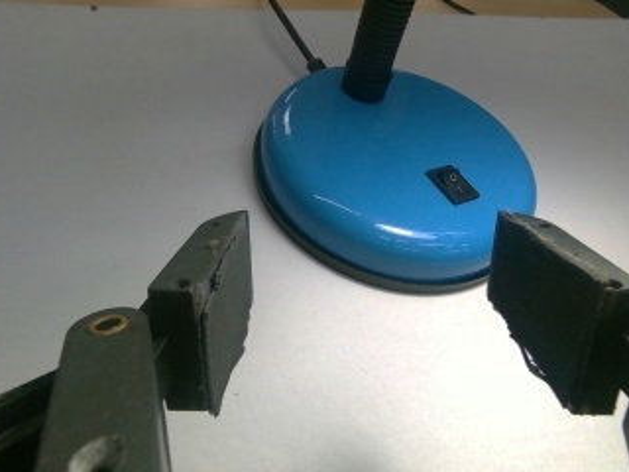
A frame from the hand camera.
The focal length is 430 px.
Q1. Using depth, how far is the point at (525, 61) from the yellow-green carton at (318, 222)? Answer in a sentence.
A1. No yellow-green carton in view, so I can't say.

